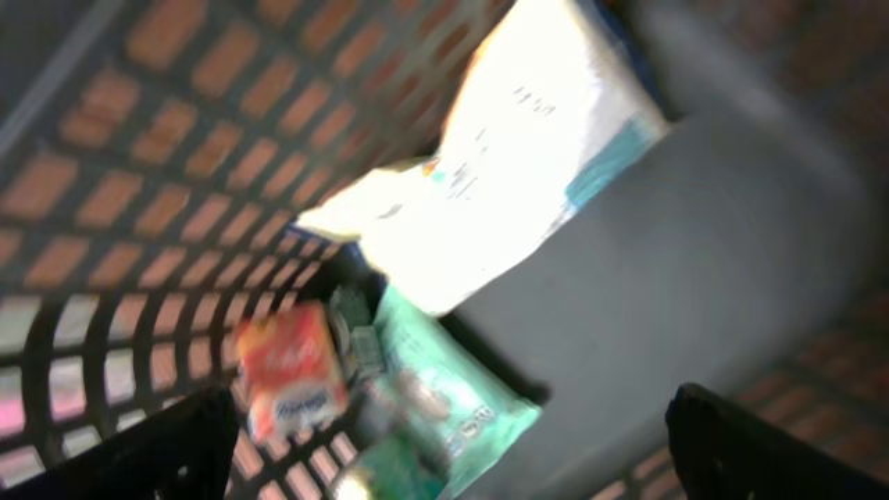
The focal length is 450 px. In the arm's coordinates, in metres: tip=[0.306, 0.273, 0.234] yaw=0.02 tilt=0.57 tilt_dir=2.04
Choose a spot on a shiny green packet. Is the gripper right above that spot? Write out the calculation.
Shiny green packet: pixel (467, 417)
Where the gripper would land: (534, 318)
Gap right in the picture ≈ -0.039 m
Gap up in the picture ≈ -0.061 m
Picture right, in the arm's axes = (cos(yaw), sin(yaw)) = (cos(0.02), sin(0.02)) = (1.000, 0.020)
Picture up, in the arm's axes = (-sin(yaw), cos(yaw)) = (-0.020, 1.000)
Move = gap right · picture right + gap up · picture up = -0.039 · (1.000, 0.020) + (-0.061) · (-0.020, 1.000) = (-0.038, -0.062) m
New position = tip + move = (0.306, 0.273) + (-0.038, -0.062) = (0.268, 0.211) m
Distance to move = √((-0.038)² + (-0.062)²) = 0.073 m
Lined up (within 0.02 m)? 0.073 ≥ 0.02, so no
